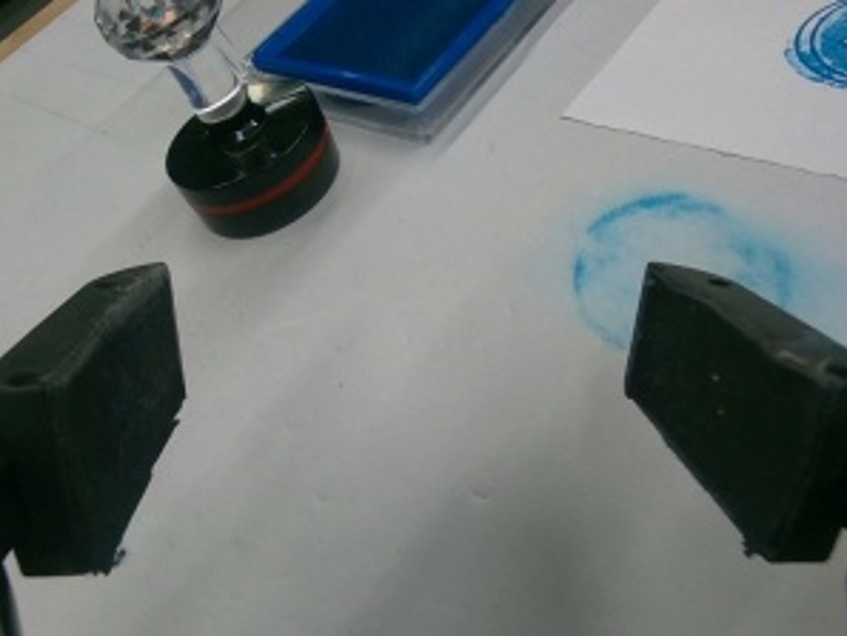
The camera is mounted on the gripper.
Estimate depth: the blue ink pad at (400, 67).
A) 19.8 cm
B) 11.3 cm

A

